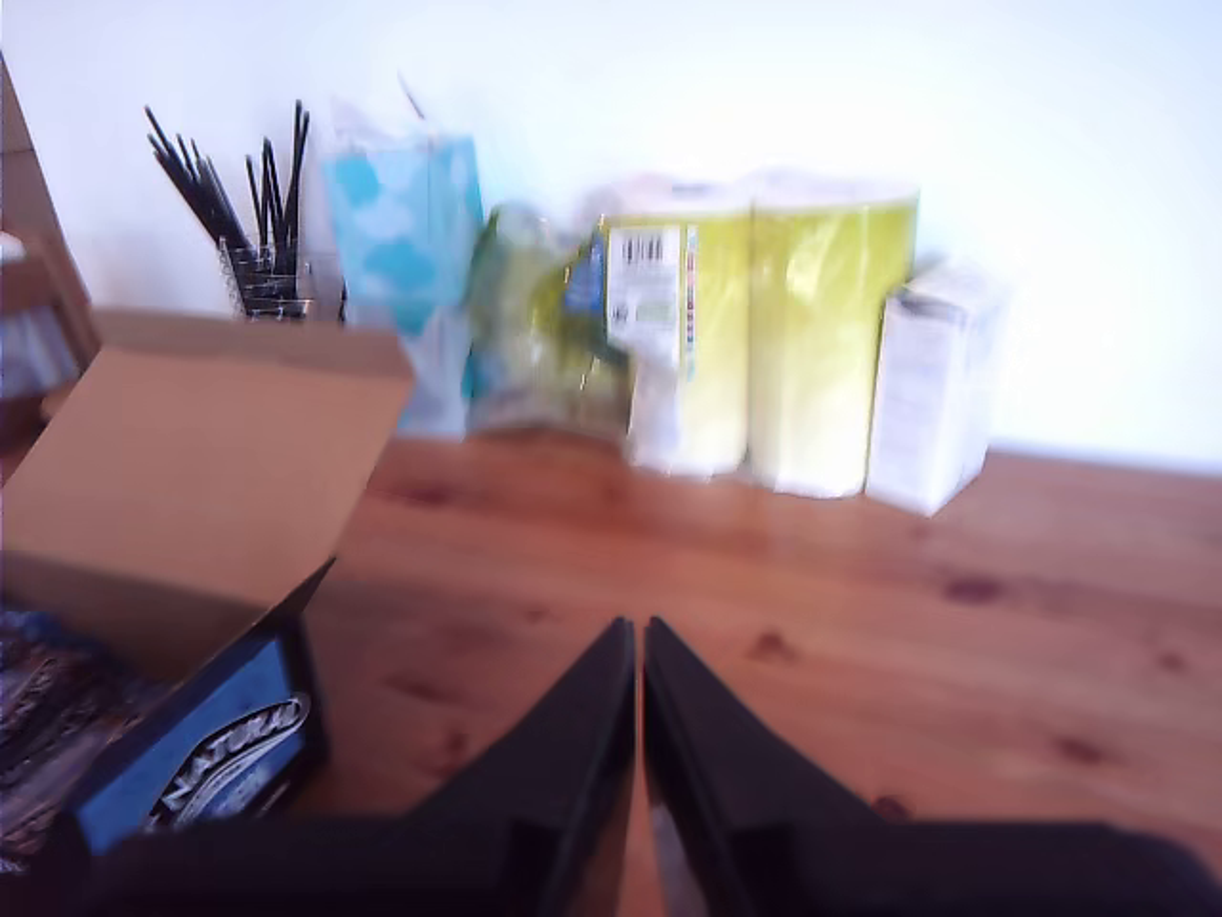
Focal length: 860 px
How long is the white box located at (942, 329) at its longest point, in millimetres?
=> 184 mm.
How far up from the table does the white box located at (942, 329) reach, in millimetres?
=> It's 159 mm tall.
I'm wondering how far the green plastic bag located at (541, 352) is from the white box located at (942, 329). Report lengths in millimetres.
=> About 341 mm, straight-line.
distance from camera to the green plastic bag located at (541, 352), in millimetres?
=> About 764 mm from the camera.
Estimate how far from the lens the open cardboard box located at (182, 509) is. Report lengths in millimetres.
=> 458 mm.
